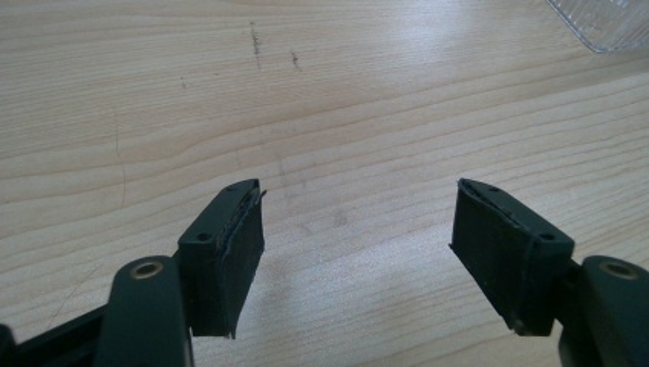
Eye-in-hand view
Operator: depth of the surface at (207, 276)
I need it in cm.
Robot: about 6.8 cm
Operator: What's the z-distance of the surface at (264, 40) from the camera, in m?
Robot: about 0.200 m
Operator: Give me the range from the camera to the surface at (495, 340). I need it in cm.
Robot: about 12.8 cm
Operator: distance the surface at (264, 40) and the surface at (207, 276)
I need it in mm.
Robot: about 170 mm
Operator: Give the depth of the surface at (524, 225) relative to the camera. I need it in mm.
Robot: about 75 mm
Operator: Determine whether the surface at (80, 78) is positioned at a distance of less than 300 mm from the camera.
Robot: yes
